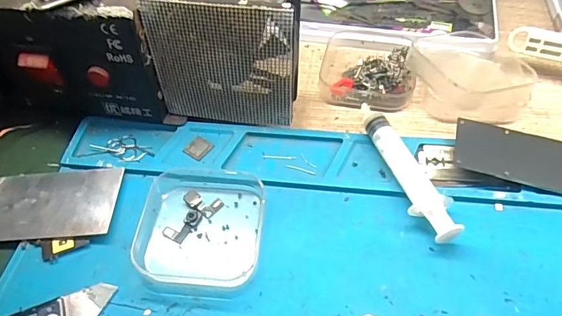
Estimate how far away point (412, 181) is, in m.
0.23
